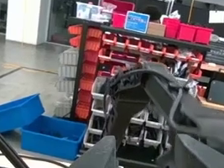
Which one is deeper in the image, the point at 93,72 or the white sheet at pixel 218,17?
the white sheet at pixel 218,17
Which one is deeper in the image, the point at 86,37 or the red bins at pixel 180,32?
the point at 86,37
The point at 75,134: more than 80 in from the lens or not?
yes
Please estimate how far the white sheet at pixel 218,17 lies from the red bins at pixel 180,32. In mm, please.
approximately 3283 mm
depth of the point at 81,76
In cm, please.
approximately 282.2 cm
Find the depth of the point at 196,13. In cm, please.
approximately 531.7 cm
